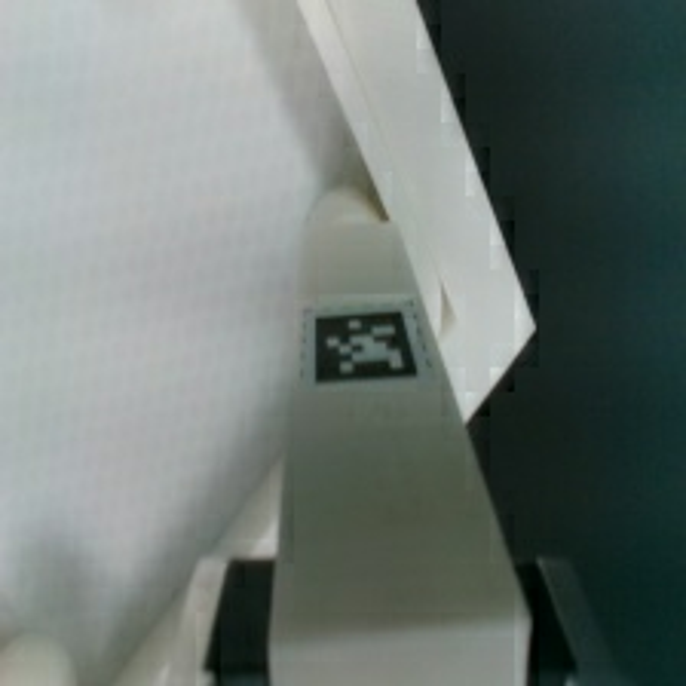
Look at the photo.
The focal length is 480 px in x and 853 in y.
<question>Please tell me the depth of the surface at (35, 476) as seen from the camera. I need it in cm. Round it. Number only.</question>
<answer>19</answer>
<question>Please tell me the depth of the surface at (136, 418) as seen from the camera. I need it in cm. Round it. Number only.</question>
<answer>19</answer>
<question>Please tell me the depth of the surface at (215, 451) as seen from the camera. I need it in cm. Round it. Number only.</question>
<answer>19</answer>
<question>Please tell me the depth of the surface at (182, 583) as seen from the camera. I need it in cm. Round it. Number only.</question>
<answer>20</answer>
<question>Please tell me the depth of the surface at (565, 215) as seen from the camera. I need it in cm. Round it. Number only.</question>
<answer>19</answer>
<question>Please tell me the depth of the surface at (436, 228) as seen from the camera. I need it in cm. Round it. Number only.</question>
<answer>16</answer>
